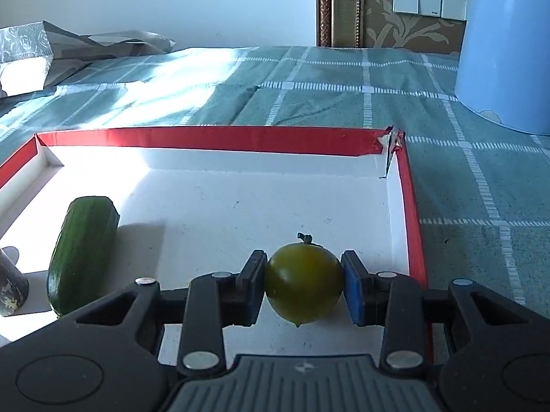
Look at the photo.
* **closest to lens, the round green fruit or the blue kettle:** round green fruit
* **measured depth of the red-rimmed white tray (inches):** 9
